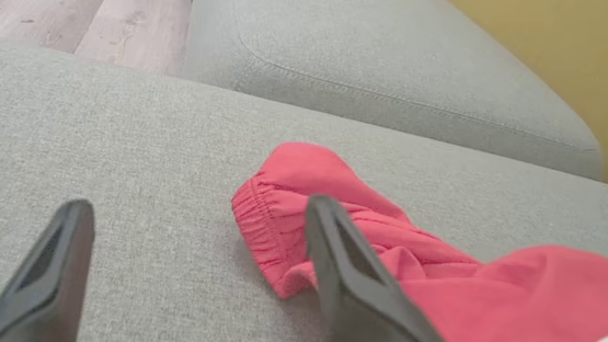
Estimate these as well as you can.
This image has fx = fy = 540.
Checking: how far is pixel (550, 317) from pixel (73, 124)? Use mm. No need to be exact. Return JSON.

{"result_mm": 268}

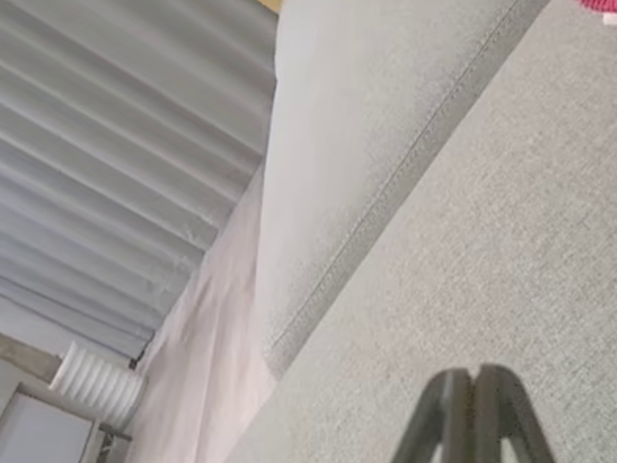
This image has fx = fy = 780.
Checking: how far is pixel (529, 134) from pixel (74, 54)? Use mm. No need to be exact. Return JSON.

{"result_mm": 3785}

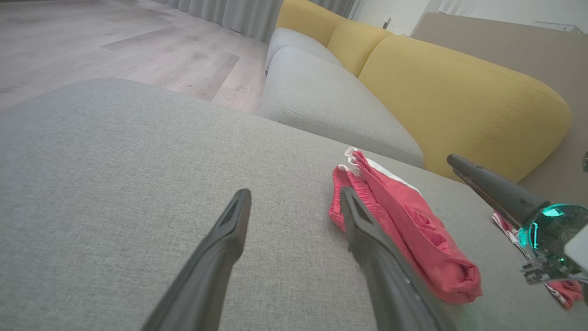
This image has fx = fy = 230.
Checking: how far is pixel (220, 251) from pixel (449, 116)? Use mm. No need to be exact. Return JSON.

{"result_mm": 934}

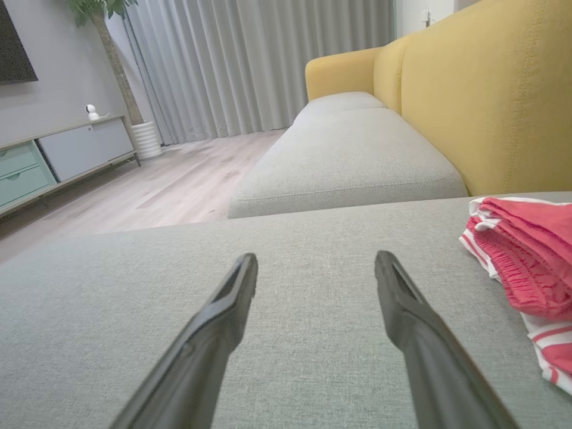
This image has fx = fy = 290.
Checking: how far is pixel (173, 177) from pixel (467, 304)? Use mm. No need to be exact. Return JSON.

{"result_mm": 2460}

